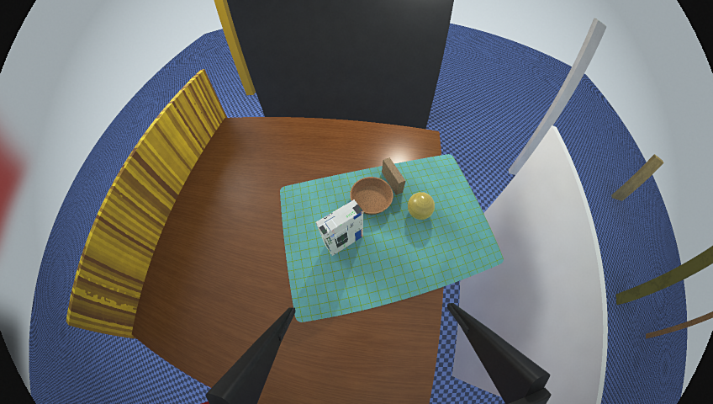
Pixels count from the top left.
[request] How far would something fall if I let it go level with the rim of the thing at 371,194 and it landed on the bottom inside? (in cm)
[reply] 2.0
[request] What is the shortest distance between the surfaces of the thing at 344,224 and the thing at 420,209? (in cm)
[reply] 10.4
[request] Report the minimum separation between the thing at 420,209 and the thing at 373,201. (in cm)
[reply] 3.3
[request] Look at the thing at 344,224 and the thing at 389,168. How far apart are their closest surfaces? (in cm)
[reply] 11.7
